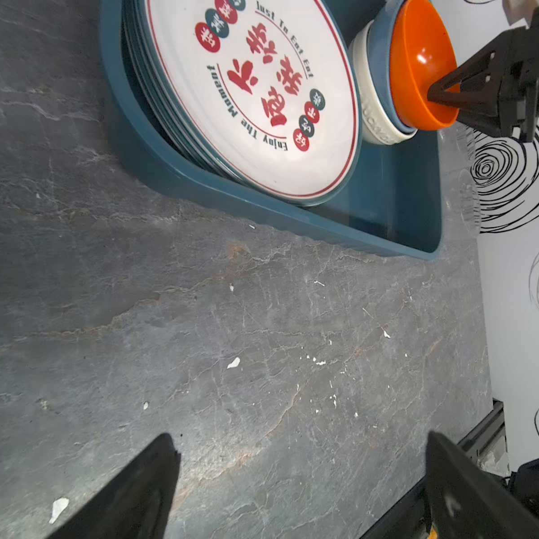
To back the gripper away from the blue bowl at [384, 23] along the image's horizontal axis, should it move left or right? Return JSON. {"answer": "left"}
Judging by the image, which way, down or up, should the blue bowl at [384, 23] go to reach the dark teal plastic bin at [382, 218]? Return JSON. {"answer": "down"}
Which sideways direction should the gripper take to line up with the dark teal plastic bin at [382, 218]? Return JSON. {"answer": "right"}
